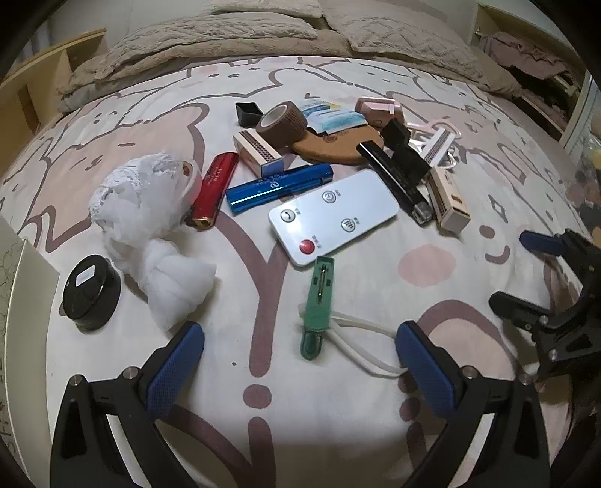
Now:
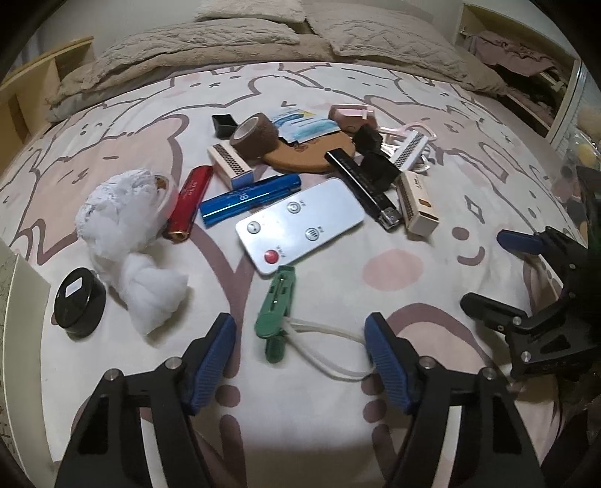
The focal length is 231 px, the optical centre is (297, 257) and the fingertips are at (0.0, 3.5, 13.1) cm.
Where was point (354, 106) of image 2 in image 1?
[381, 100]
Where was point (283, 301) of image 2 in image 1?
[328, 293]
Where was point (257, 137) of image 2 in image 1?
[287, 125]
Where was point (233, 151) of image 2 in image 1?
[261, 138]
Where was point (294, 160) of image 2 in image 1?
[324, 151]
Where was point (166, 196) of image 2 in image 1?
[190, 181]
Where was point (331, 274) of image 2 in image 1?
[367, 267]
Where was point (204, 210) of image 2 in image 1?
[232, 196]
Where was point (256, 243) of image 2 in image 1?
[291, 232]
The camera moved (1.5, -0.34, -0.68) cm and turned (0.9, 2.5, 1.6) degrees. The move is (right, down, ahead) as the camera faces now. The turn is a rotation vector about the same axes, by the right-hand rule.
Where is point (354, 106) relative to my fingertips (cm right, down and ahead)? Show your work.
Match in image 1: (381, 100)
Lens distortion: too large to triangulate
Depth by eye ≈ 21.0 cm
Right of the camera ≈ 6.2 cm
Down from the camera ≈ -16.6 cm
Offset = (right, down, depth) − fingertips = (6.2, -16.6, 21.0) − (0.0, 3.5, 13.1) = (6.2, -20.1, 7.9) cm
Is that point where the fingertips would close? no
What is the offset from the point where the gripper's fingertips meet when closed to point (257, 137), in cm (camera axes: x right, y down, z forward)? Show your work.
Match in image 1: (287, 125)
Lens distortion: too large to triangulate
Depth by eye ≈ 18.1 cm
Right of the camera ≈ -3.5 cm
Down from the camera ≈ -10.5 cm
Offset = (right, down, depth) − fingertips = (-3.5, -10.5, 18.1) − (0.0, 3.5, 13.1) = (-3.5, -14.0, 5.0) cm
Is that point where the fingertips would close? no
